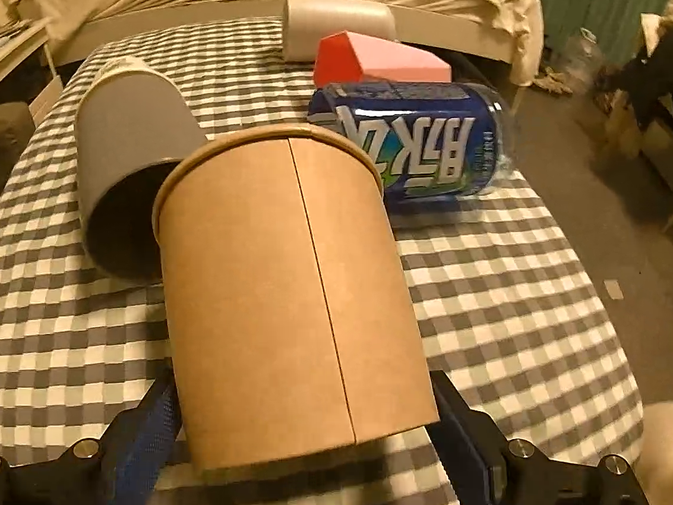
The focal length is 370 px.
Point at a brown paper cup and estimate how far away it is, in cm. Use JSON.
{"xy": [293, 289], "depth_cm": 8.5}
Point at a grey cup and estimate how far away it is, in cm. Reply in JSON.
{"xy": [132, 146], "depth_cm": 12.7}
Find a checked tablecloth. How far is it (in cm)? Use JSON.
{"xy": [495, 300], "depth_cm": 17.3}
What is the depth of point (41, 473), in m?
0.061
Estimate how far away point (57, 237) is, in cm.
18.1
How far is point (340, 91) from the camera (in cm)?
15.6
